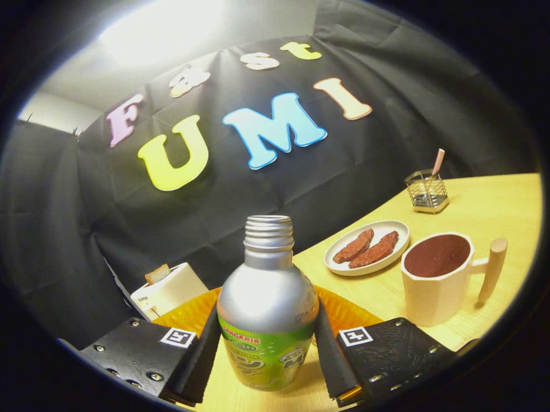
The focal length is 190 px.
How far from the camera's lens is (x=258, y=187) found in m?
0.60

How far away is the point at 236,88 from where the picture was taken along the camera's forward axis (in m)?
0.63

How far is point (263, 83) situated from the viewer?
637mm

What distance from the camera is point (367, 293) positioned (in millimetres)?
219

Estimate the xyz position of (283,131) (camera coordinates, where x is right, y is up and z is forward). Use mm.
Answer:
(30, 300, 611)

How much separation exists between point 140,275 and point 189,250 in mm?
282

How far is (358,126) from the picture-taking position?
0.64 metres

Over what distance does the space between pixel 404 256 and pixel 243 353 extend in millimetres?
156

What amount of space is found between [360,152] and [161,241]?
81.9cm

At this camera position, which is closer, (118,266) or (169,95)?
(118,266)

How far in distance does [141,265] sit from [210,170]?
505 millimetres

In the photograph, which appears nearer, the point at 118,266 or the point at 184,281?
the point at 184,281

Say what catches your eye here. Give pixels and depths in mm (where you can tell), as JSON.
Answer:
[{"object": "white plate", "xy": [368, 247]}, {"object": "white toaster", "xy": [169, 288], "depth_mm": 301}, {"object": "cream cup", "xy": [438, 277]}, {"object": "wire holder", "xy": [427, 191]}, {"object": "orange coaster", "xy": [341, 312], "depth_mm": 91}, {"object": "silver bottle", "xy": [267, 301], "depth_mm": 85}]

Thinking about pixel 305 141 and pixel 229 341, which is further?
pixel 305 141

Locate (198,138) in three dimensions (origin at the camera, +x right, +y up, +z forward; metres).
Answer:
(-0.275, 0.284, 0.605)

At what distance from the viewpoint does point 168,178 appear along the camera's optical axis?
58.9 centimetres

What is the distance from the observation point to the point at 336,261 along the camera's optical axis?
0.34 m

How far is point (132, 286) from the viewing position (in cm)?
55.1
